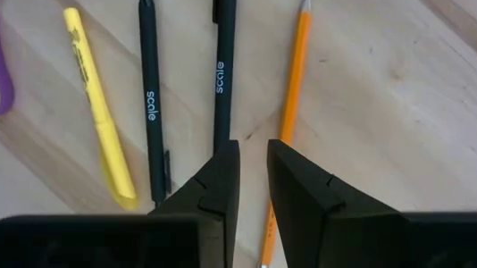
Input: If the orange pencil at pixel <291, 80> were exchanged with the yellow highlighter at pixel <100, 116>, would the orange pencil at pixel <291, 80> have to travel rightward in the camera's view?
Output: No.
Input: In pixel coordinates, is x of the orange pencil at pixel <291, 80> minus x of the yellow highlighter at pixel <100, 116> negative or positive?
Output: Positive.
